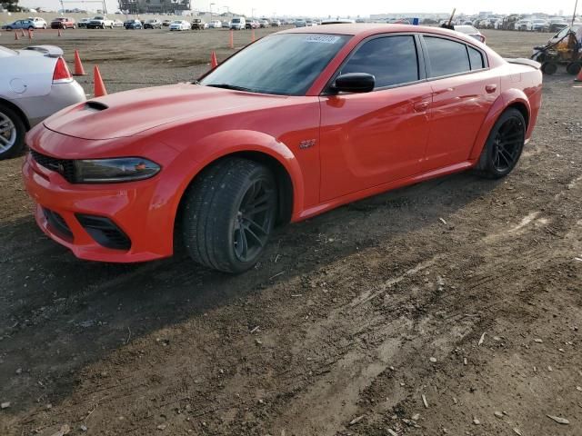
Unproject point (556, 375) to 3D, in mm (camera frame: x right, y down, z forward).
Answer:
(1297, 772, 2309)

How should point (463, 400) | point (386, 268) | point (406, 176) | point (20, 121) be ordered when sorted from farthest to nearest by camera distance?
point (20, 121) → point (406, 176) → point (386, 268) → point (463, 400)

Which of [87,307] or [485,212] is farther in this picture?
[485,212]

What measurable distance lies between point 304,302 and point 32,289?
5.60 ft

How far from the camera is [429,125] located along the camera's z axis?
3.96 m

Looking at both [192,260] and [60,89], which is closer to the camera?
[192,260]

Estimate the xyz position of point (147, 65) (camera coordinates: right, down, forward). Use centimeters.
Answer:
(-488, -519, 1608)

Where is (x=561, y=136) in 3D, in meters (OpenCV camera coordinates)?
(3.94, -1.19, 6.87)

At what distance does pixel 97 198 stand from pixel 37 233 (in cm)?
145

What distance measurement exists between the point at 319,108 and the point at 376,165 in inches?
29.4

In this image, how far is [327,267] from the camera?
10.8 feet

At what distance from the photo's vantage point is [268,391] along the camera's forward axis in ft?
7.23

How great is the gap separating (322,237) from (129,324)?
1620 millimetres

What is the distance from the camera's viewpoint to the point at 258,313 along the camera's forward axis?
2775mm

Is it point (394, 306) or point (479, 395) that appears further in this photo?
point (394, 306)

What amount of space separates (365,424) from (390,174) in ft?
7.45

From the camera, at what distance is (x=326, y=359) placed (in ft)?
7.91

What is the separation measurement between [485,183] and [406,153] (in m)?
1.54

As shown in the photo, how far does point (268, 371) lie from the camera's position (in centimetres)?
233

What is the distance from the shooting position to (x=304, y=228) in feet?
12.7

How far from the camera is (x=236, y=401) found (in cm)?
214

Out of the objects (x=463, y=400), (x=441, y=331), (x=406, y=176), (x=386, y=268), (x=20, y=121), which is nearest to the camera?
(x=463, y=400)

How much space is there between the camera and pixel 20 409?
2.08 m
